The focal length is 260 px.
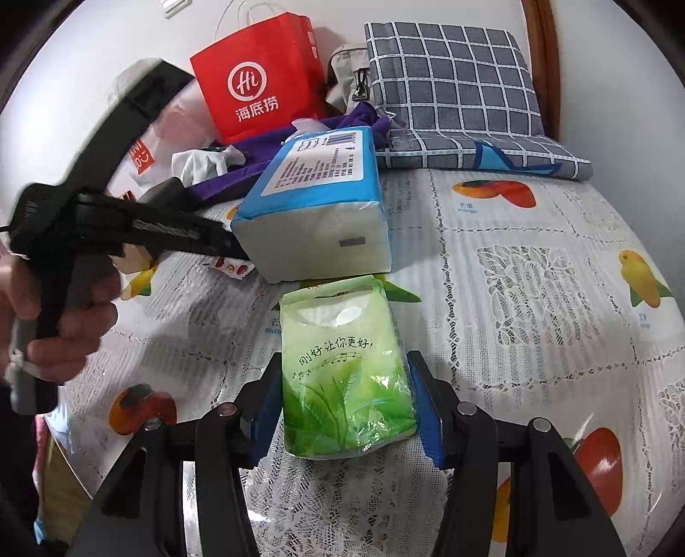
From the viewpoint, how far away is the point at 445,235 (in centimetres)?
18.1

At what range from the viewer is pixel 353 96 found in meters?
0.366

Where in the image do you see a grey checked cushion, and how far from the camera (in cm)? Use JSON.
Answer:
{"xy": [453, 82], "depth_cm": 27.9}

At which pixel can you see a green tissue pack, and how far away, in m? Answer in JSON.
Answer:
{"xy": [346, 377], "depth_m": 0.100}

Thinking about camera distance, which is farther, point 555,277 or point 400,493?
point 555,277

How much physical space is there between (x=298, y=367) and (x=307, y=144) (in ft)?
0.635

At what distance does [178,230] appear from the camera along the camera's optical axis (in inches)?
4.27

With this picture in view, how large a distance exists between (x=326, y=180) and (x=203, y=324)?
0.420 feet

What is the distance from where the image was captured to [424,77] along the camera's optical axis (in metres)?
0.280

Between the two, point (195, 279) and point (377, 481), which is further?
point (195, 279)

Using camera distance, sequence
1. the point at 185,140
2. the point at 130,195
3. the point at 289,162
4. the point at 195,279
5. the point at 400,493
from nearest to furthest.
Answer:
1. the point at 400,493
2. the point at 289,162
3. the point at 195,279
4. the point at 185,140
5. the point at 130,195

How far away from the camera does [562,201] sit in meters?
0.188

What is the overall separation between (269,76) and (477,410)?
544mm

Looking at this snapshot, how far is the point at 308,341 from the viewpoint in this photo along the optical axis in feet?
0.362

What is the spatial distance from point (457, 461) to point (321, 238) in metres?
0.127

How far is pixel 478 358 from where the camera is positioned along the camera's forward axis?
0.116m

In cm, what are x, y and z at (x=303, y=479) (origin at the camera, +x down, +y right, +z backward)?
(8.2, -1.9, -9.3)

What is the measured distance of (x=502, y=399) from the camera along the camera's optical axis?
9.9 centimetres

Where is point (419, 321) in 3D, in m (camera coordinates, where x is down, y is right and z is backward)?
(0.016, 0.039, -0.137)

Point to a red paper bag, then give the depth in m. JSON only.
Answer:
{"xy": [257, 77], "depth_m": 0.347}
